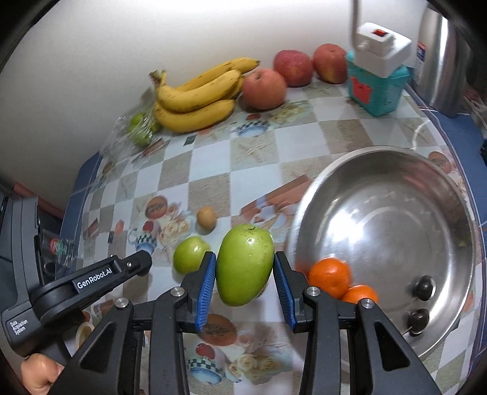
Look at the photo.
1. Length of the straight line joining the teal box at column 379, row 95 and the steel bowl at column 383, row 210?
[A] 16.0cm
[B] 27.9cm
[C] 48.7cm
[A]
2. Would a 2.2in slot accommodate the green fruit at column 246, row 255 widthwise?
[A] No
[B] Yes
[B]
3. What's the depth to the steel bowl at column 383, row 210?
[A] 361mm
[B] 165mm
[B]
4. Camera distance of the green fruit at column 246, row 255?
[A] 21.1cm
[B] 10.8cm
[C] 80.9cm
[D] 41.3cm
[B]
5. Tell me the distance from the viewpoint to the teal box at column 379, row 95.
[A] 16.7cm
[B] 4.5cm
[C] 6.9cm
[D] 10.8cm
[A]
